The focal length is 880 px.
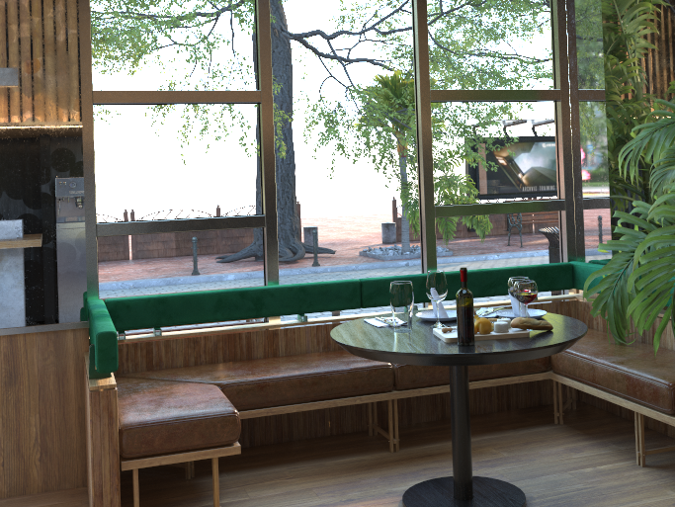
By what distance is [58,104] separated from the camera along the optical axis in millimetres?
4193

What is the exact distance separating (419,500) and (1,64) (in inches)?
108

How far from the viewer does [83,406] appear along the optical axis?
4.34 metres

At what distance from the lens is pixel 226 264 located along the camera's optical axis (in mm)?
4939

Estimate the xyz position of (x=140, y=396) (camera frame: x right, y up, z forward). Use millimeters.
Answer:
(-878, -634, 4069)

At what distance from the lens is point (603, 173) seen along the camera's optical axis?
5192 millimetres

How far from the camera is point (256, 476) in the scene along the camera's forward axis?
14.3 ft

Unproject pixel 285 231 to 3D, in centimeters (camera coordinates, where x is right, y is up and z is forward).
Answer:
(-30, 13, 502)

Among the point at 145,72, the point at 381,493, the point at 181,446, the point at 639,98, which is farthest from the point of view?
the point at 639,98

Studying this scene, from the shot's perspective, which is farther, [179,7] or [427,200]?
[427,200]

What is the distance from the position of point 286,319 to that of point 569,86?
90.6 inches

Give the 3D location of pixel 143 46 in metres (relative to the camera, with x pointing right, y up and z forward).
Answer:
(-1.05, 1.12, 4.71)

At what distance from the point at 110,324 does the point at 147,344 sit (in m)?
0.90

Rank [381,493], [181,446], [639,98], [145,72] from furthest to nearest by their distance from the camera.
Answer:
[639,98] → [145,72] → [381,493] → [181,446]

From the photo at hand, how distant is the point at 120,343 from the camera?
15.7 ft

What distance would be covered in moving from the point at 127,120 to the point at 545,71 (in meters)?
2.60

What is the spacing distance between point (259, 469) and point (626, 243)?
2.27 meters

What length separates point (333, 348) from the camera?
4.95m

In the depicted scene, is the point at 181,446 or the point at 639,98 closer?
the point at 181,446

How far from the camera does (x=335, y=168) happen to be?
16.7 ft

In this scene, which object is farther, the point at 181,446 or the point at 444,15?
the point at 444,15

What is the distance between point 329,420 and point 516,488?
51.8 inches

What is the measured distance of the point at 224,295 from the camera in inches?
187
